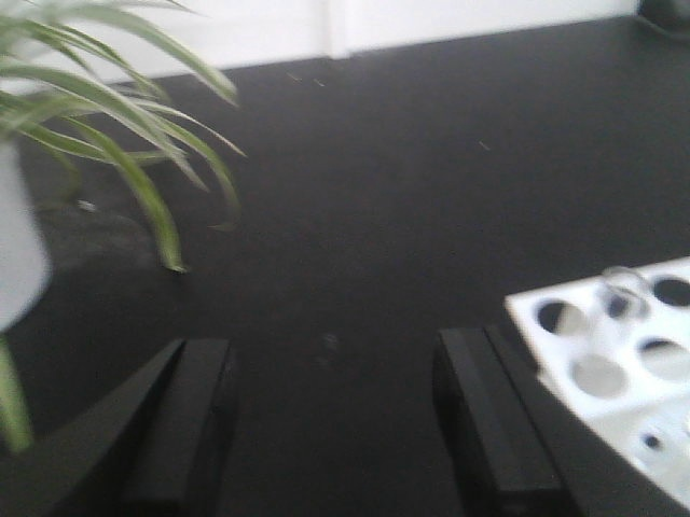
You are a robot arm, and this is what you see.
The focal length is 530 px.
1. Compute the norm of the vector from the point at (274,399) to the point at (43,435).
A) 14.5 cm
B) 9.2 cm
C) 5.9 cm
A
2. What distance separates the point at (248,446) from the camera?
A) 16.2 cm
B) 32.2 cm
B
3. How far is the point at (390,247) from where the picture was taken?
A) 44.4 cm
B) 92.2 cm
A
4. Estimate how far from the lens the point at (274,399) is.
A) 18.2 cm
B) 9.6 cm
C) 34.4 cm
C
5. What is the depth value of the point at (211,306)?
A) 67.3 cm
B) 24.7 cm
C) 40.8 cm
C
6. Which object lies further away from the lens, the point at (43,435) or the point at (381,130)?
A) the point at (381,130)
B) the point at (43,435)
A
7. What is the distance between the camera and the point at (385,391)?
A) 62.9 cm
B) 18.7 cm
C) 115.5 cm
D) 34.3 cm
D
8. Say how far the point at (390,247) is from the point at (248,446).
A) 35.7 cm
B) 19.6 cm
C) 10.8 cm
B
